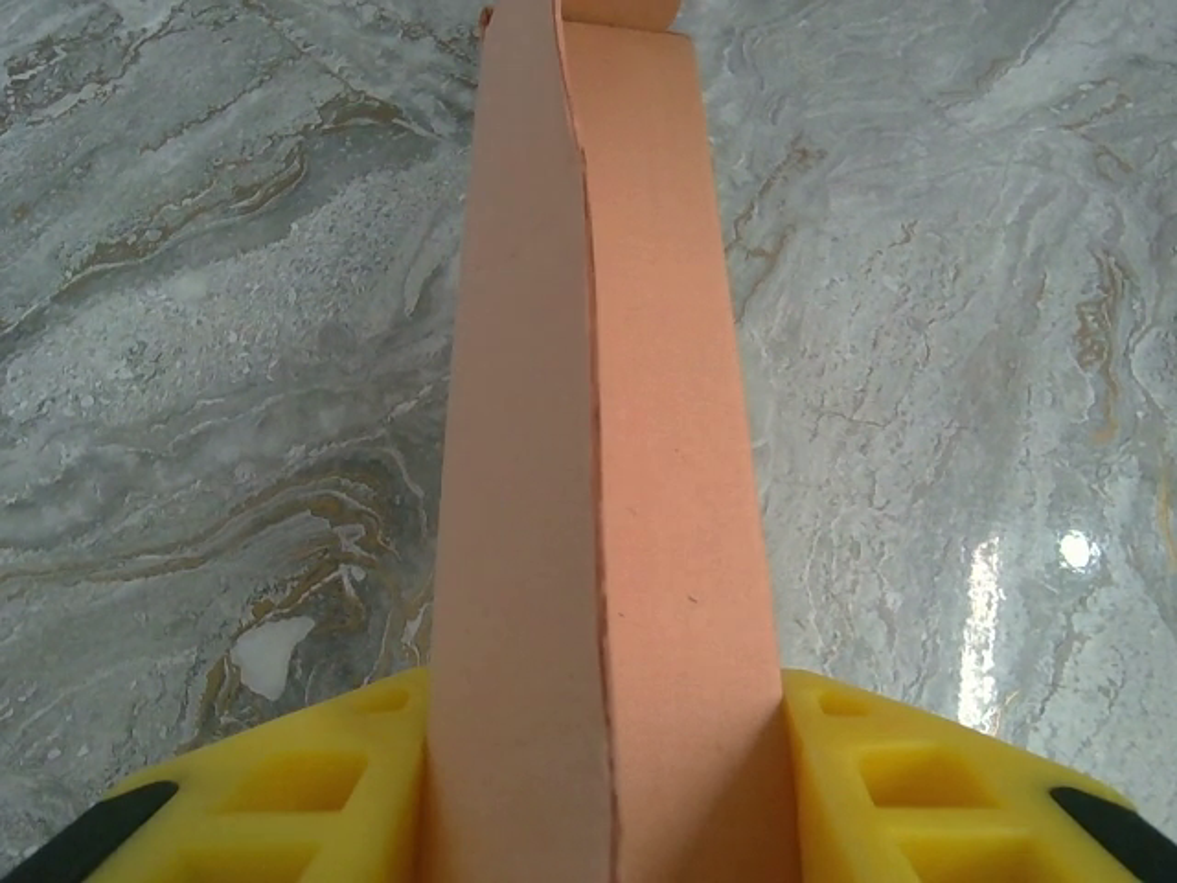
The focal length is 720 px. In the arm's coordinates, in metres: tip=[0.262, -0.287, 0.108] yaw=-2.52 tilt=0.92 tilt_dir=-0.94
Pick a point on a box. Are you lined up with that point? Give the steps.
Box: at (598, 444)
Going straight down, the gripper lands at: (607, 714)
Offset right in the image ≈ -0.001 m
Offset up in the image ≈ 0.025 m
Image right, in the arm's axes = (cos(yaw), sin(yaw)) = (cos(-2.52), sin(-2.52)) = (-0.813, -0.582)
Image up, in the arm's axes = (-sin(yaw), cos(yaw)) = (0.582, -0.813)
Move = offset right · image right + offset up · image up = -0.001 · (-0.813, -0.582) + 0.025 · (0.582, -0.813) = (0.015, -0.020) m
Target = tip + move = (0.262, -0.287) + (0.015, -0.020) = (0.277, -0.307) m
Length of the move = √(0.015² + (-0.020)²) = 0.025 m
Lined up (within 0.02 m)? 0.025 ≥ 0.02, so no
